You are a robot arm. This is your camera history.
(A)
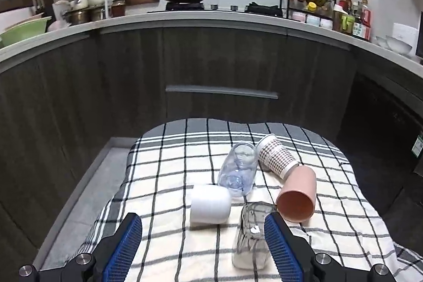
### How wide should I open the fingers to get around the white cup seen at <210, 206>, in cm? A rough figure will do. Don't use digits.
Six centimetres

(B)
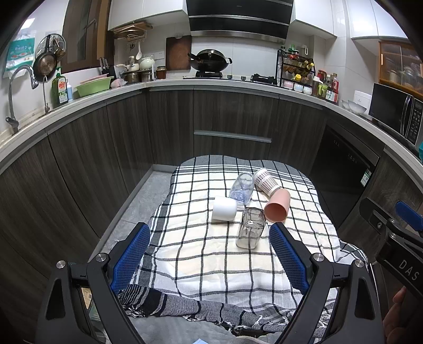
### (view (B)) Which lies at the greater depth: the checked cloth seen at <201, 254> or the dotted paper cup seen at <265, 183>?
The dotted paper cup

